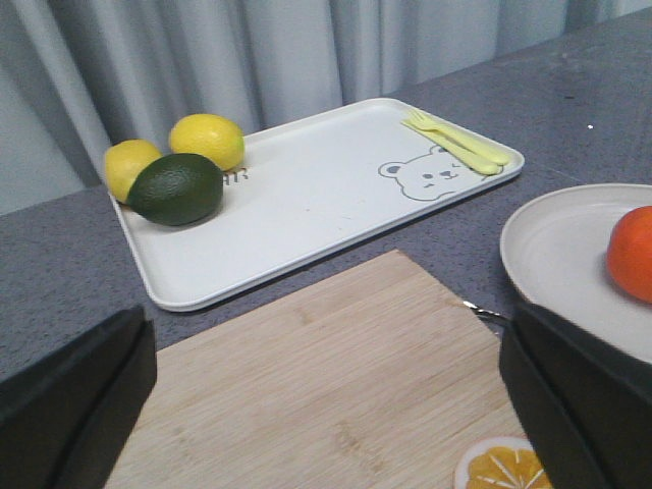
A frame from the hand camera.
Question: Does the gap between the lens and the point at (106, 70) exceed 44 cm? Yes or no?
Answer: yes

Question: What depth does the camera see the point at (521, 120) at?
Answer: 60.2 cm

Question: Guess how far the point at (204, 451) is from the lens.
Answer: 26.2 cm

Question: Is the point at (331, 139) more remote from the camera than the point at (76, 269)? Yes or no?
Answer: yes

